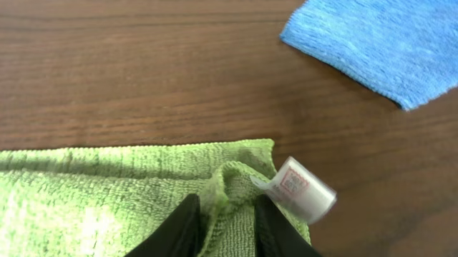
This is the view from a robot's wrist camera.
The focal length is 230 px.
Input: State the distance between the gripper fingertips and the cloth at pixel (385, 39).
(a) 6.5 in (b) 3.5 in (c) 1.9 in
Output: a
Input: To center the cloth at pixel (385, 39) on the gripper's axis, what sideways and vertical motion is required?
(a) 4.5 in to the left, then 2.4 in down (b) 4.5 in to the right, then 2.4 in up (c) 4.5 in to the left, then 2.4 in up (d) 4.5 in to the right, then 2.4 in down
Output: b
